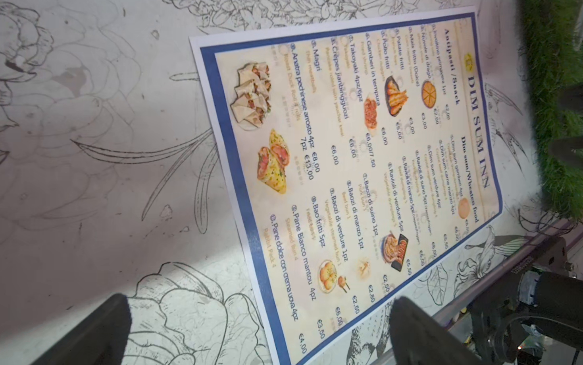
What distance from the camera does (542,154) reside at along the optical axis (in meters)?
0.361

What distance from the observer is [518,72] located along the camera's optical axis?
33.6cm

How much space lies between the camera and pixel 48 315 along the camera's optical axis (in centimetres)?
11.8

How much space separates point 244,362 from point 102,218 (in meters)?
0.118

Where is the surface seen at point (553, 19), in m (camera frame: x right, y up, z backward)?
(0.282, 0.167, -0.312)

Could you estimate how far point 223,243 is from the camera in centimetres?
16.0

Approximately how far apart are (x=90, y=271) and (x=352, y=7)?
0.236 metres

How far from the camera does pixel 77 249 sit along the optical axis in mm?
122

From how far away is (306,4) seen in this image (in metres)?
0.182

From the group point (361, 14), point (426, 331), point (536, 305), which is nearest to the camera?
point (426, 331)

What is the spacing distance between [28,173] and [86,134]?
0.029 metres

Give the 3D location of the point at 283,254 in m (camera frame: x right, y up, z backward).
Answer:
(-0.007, -0.044, -0.183)

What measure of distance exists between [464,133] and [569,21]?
0.179 meters

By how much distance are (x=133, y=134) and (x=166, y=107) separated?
0.022m

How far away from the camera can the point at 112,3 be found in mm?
121

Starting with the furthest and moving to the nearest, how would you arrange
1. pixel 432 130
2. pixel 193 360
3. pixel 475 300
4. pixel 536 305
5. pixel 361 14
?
pixel 536 305 → pixel 475 300 → pixel 432 130 → pixel 361 14 → pixel 193 360

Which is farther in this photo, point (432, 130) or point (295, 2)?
point (432, 130)

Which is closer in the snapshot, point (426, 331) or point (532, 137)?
point (426, 331)

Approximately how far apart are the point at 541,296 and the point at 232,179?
13.61 inches

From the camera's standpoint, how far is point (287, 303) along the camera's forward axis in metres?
0.186

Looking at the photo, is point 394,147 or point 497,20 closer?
point 394,147

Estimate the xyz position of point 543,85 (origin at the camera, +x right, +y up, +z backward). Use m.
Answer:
(0.285, 0.106, -0.333)

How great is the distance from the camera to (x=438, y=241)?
0.268 m
